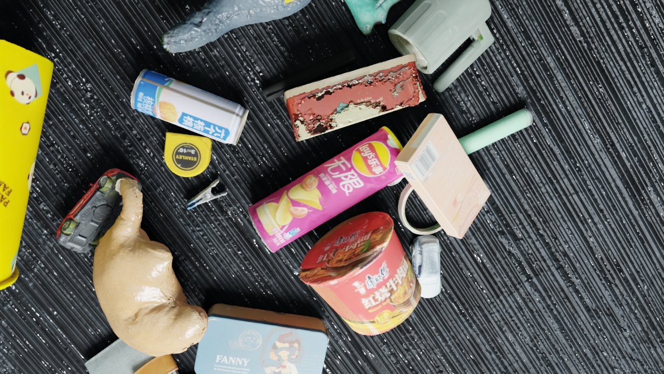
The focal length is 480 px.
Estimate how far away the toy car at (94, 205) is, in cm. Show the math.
Edge pixels: (128, 173), (67, 249)
Real size ~ 12.3 cm
Size in pixels = sqrt((128 - 67)**2 + (249 - 173)**2) = 97 px
Depth = focal length * real size / size in pixels = 480 * 12.3 / 97 = 60.9 cm
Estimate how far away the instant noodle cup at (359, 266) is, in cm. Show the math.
Edge pixels: (327, 232), (410, 315)
Real size ~ 15.2 cm
Size in pixels = sqrt((410 - 327)**2 + (315 - 232)**2) = 117 px
Depth = focal length * real size / size in pixels = 480 * 15.2 / 117 = 62.4 cm
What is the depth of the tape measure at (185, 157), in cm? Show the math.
Edge pixels: (163, 154), (211, 154)
Real size ~ 6.1 cm
Size in pixels = 211 - 163 = 48 px
Depth = focal length * real size / size in pixels = 480 * 6.1 / 48 = 61.0 cm
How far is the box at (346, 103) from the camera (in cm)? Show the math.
Edge pixels: (289, 116), (419, 77)
Real size ~ 17.1 cm
Size in pixels = sqrt((419 - 289)**2 + (116 - 77)**2) = 136 px
Depth = focal length * real size / size in pixels = 480 * 17.1 / 136 = 60.4 cm
